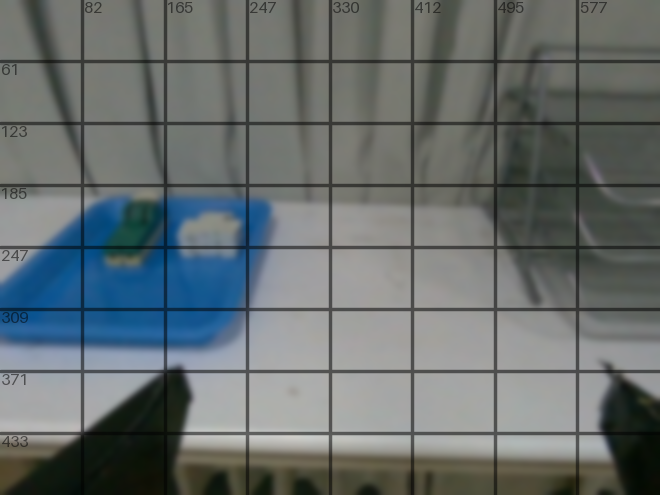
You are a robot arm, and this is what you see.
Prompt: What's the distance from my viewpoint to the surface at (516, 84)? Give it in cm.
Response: 67.8

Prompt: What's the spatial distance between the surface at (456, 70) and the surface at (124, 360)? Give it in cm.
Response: 52.6

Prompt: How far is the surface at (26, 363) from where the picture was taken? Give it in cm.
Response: 49.3

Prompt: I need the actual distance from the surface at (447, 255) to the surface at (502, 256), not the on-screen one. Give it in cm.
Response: 7.3

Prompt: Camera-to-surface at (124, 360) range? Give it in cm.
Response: 49.6

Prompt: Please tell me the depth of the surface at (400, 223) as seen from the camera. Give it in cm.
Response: 76.2

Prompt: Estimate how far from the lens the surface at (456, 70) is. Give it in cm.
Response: 66.9

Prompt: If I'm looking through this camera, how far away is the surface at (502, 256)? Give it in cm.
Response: 67.1

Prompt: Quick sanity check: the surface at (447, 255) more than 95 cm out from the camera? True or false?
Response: False

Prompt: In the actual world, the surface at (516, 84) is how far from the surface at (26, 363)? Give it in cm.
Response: 65.6

